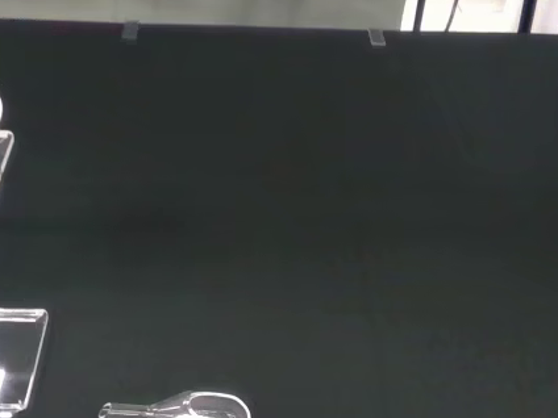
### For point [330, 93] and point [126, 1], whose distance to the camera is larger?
point [126, 1]

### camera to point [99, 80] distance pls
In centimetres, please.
90.5 cm

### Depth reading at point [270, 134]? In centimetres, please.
85.2 cm

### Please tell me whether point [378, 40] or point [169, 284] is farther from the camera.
point [378, 40]

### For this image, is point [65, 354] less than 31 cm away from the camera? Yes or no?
no

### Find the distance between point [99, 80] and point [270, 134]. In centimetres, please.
21.2 cm

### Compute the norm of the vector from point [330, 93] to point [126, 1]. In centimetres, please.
52.8 cm

